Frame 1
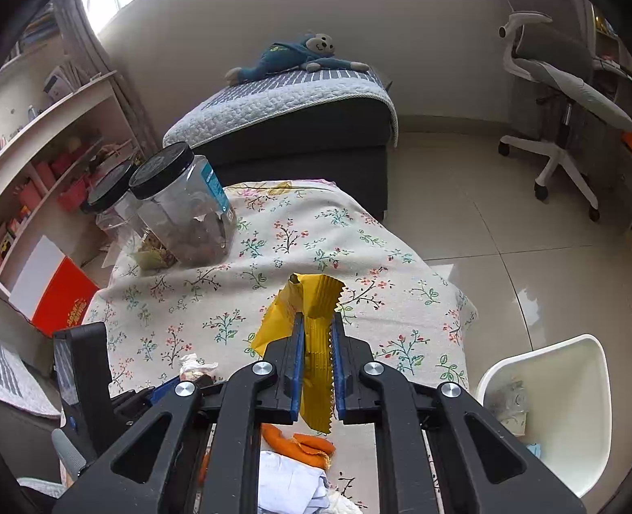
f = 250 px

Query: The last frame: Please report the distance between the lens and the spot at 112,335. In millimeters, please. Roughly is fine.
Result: 288
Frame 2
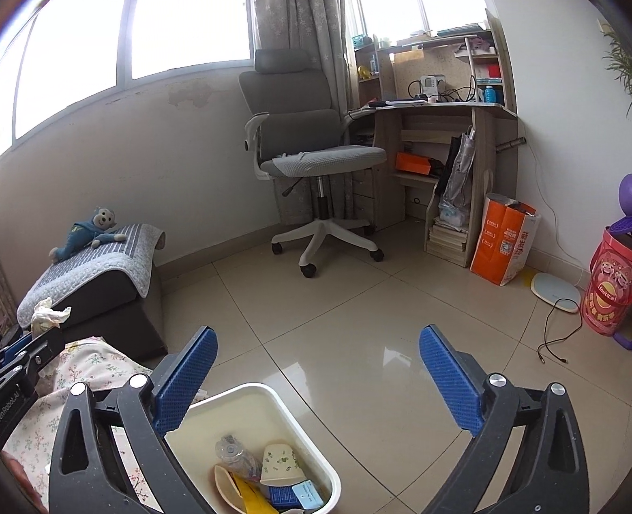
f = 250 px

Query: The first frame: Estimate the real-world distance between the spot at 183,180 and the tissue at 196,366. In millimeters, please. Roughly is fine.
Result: 203
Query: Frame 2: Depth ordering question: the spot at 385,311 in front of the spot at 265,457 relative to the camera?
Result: No
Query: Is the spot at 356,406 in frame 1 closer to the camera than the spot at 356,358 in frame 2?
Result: Yes
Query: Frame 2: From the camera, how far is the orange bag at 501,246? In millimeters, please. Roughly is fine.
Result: 770
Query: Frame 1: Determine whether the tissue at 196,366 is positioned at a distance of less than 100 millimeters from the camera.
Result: No
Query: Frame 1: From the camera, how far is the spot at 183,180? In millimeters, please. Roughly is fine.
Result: 248
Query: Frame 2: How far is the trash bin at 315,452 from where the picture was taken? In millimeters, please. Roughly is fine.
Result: 222
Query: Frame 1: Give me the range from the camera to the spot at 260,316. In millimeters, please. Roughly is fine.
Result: 273
